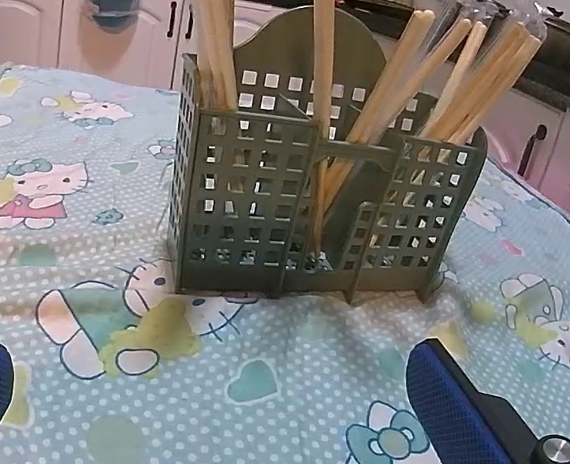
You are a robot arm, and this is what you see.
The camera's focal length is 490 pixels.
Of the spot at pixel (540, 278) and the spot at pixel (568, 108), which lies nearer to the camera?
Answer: The spot at pixel (540, 278).
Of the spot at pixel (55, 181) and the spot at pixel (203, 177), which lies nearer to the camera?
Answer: The spot at pixel (203, 177).
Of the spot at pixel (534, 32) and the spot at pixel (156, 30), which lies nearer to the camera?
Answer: The spot at pixel (534, 32).
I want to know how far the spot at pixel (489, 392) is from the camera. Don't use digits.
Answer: Twenty-five centimetres.
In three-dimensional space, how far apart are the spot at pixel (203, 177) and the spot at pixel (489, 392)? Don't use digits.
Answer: Twenty centimetres.
